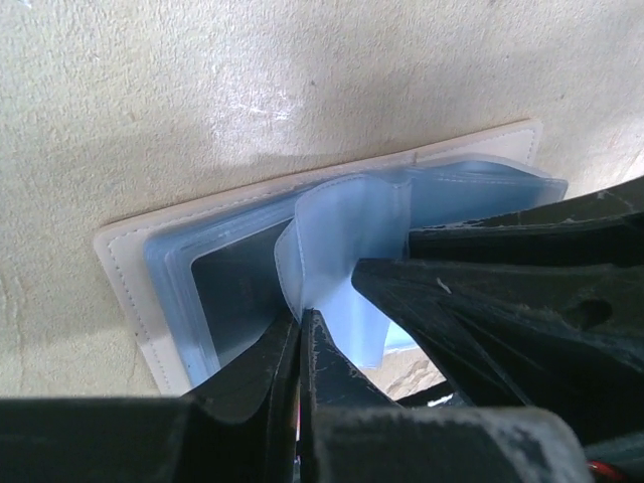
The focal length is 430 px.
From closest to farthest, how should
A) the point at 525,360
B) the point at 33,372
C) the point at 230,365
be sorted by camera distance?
1. the point at 230,365
2. the point at 525,360
3. the point at 33,372

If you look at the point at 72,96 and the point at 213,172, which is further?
the point at 213,172

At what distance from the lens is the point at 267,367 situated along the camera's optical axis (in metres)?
0.090

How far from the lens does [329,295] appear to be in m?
0.147

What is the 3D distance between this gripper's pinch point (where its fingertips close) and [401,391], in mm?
125

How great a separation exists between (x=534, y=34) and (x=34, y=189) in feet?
0.513

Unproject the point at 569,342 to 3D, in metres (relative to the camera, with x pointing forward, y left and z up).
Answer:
(0.096, -0.056, -0.023)

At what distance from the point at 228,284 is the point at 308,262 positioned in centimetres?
2.7

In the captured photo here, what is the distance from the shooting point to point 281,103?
0.120 m

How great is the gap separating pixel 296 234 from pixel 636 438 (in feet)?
0.311

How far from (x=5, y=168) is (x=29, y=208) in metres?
0.011

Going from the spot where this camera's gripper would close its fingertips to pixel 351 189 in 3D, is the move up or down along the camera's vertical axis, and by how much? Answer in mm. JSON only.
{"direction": "up", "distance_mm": 42}

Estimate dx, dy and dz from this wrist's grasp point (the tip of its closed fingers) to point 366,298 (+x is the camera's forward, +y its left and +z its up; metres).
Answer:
(-0.002, -0.022, 0.006)

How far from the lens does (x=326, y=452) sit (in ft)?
0.099

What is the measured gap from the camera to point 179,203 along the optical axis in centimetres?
12.4

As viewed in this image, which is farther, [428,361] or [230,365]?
[428,361]

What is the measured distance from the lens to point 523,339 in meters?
0.106

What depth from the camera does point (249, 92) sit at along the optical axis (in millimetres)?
115

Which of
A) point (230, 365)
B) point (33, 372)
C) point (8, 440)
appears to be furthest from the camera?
point (33, 372)

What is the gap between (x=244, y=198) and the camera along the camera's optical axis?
0.130 metres

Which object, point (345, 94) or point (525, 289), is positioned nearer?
point (525, 289)

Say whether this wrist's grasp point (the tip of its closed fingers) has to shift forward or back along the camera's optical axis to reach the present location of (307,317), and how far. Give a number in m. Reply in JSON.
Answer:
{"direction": "back", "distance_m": 0.021}

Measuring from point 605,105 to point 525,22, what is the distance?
0.066m

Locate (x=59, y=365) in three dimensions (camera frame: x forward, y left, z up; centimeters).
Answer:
(13.9, 8.5, -4.0)

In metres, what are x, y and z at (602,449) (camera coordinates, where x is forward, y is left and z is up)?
(0.097, -0.064, -0.048)

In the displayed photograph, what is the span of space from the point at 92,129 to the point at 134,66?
0.060ft

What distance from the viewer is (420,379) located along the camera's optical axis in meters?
0.246
